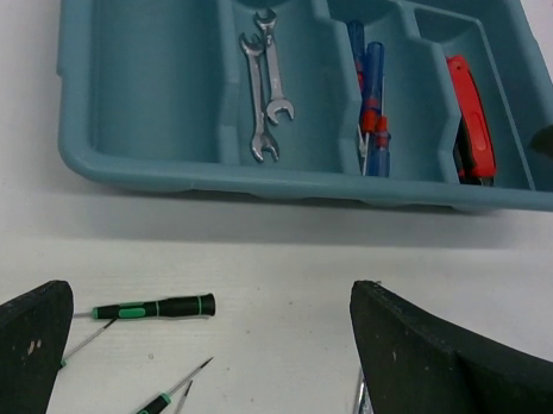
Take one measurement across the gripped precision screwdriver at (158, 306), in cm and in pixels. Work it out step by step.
Real size ≈ 9.7 cm
Edge pixels: (91, 309), (214, 304)
Apparent size = sqrt((214 - 91)^2 + (309 - 304)^2) = 123 px
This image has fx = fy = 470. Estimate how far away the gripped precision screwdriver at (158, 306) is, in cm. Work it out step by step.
Distance from the camera = focal length * real size / apparent size = 470 * 9.7 / 123 = 37.1 cm
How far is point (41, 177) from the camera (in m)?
0.388
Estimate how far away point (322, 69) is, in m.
0.472
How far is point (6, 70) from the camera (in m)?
0.410
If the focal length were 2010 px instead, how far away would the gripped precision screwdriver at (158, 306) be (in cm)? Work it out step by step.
Distance from the camera = focal length * real size / apparent size = 2010 * 9.7 / 123 = 158.5 cm
